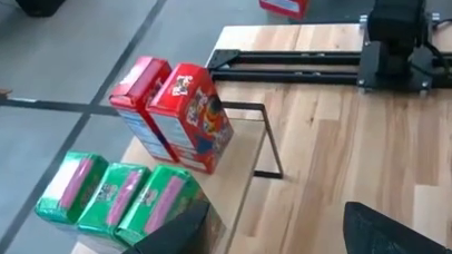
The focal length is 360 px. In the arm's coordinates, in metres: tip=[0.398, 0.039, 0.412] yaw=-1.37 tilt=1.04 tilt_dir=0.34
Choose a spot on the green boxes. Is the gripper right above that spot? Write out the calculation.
Green boxes: pixel (115, 194)
Going straight down, the gripper lands: below the image
Gap right in the image ≈ -0.172 m
Gap up in the image ≈ 0.125 m
Image right, in the arm's axes = (cos(yaw), sin(yaw)) = (cos(-1.37), sin(-1.37)) = (0.199, -0.980)
Image up, in the arm's axes = (-sin(yaw), cos(yaw)) = (0.980, 0.199)
Move = gap right × image right + gap up × image up = -0.172 × (0.199, -0.980) + 0.125 × (0.980, 0.199) = (0.088, 0.193) m
New position = tip + move = (0.398, 0.039) + (0.088, 0.193) = (0.486, 0.232) m
Length of the move = √(0.088² + 0.193²) = 0.212 m
Lined up (within 0.02 m)? 0.212 ≥ 0.02, so no
